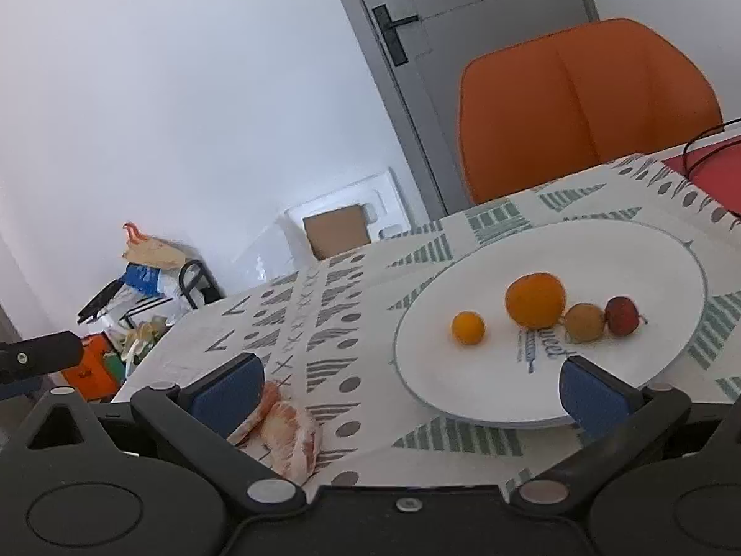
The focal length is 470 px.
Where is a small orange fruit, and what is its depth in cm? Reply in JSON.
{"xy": [535, 300], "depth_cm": 30.1}
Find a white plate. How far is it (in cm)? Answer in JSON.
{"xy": [497, 381], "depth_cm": 28.7}
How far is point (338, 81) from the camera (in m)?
1.639
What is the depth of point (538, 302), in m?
0.300
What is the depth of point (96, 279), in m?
1.989
